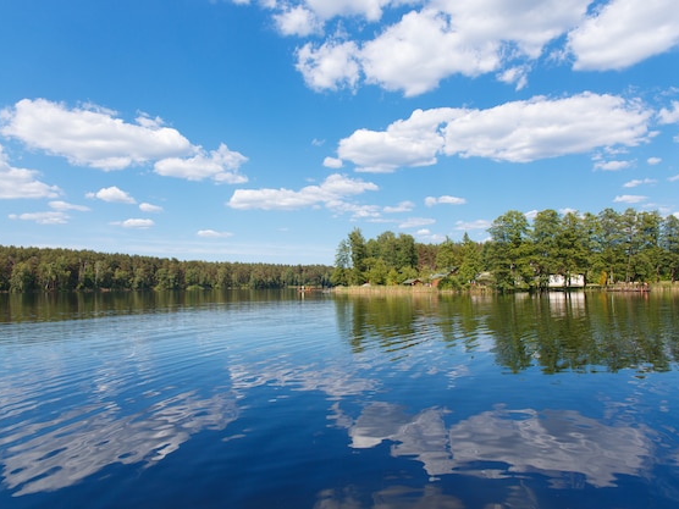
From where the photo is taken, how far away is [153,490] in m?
9.03

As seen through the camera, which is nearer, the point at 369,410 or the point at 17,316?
the point at 369,410

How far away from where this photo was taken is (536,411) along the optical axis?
42.6ft

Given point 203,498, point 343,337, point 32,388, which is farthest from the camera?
point 343,337

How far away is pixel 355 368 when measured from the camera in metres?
20.0

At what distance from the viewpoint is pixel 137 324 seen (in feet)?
138

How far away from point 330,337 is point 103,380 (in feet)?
51.4

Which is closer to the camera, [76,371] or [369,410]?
[369,410]

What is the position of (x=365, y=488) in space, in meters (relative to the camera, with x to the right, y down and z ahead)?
(0.56, 4.92, 8.70)

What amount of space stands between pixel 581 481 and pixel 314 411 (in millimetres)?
7824

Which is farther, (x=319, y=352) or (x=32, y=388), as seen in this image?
(x=319, y=352)

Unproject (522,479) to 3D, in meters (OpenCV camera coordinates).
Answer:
(3.96, 4.88, 8.87)

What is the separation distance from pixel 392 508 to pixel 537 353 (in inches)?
684

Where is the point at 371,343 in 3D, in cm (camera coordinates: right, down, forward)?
(214, 587, 2718)

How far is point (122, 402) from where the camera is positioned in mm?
15597

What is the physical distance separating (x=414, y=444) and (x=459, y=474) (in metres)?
1.81

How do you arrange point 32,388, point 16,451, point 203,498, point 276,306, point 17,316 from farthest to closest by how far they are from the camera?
point 276,306 > point 17,316 > point 32,388 > point 16,451 > point 203,498

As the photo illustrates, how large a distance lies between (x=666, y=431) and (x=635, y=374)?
6795 mm

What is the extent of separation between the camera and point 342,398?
15.1 metres

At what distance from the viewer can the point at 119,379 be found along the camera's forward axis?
19145 mm

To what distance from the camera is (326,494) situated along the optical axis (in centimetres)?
851

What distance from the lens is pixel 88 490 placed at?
9.16 m

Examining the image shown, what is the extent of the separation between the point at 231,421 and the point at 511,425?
844cm
